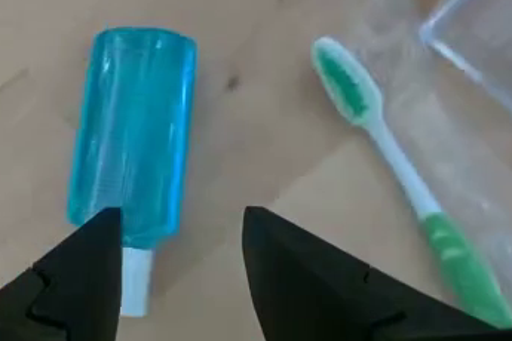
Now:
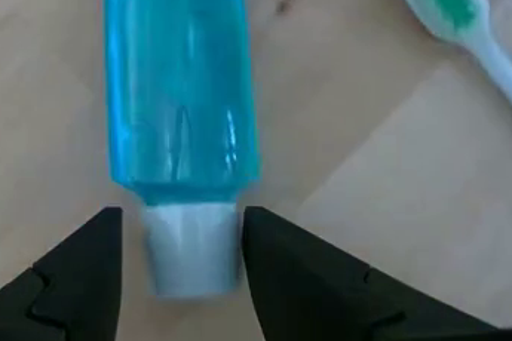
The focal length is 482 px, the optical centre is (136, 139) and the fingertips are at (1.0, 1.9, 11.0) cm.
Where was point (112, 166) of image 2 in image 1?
[71, 208]
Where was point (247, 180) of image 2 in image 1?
[164, 233]
